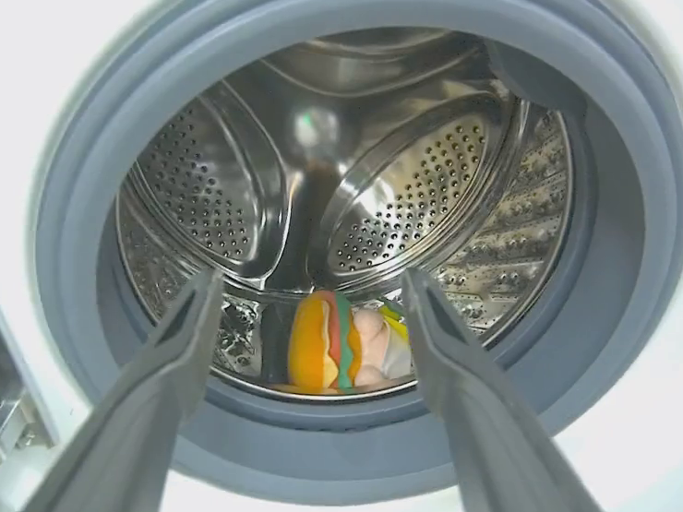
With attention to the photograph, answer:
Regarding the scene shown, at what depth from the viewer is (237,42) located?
169 millimetres

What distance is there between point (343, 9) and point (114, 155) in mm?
109

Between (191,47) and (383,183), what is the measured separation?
471mm

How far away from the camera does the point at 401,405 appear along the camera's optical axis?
38.2 cm

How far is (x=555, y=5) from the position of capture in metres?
0.176

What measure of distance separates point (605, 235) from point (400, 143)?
1.178 ft

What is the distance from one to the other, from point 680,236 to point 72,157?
0.972ft

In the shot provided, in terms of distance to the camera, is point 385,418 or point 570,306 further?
point 385,418

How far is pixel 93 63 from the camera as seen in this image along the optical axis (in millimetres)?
169

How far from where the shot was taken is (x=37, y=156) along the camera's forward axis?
18.3 cm

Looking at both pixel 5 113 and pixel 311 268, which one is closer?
pixel 5 113

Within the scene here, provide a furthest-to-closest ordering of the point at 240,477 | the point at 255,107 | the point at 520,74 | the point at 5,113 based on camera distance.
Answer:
1. the point at 255,107
2. the point at 240,477
3. the point at 520,74
4. the point at 5,113

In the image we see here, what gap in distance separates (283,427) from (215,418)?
2.70 inches

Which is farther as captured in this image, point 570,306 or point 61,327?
point 570,306

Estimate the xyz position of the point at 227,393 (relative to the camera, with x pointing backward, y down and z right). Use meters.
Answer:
(-0.359, 0.111, -0.092)

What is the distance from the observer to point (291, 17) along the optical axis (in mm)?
166

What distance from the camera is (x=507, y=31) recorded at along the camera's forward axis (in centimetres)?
17.9

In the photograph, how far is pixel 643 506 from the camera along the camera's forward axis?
34.2 centimetres

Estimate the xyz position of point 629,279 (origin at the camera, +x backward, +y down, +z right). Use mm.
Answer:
(-258, 13, 160)

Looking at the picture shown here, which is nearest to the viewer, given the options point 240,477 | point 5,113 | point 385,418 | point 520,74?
point 5,113

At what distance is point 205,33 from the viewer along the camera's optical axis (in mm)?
168

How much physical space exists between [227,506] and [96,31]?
0.306 metres

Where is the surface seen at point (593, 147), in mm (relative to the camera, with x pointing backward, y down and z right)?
(-257, -61, 139)
